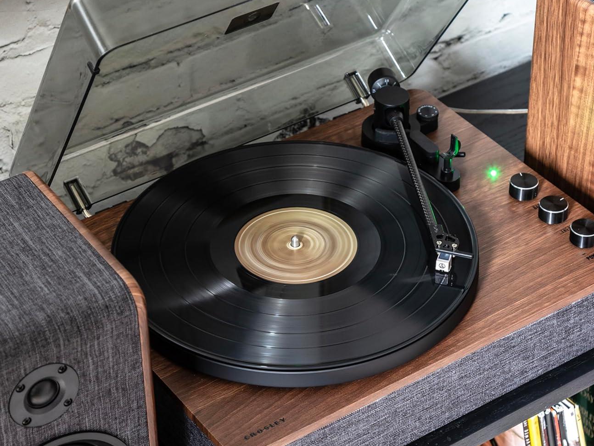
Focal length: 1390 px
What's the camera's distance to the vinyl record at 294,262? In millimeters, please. Approximately 1173 mm.
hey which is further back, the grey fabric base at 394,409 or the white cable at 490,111 Probably the white cable.
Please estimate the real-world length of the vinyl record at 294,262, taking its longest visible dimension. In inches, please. Probably 11.9 in.
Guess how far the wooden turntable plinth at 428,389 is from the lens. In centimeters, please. Roughly 111.3 cm from the viewpoint.
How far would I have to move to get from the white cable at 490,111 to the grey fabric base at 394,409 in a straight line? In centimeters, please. roughly 55.7 cm
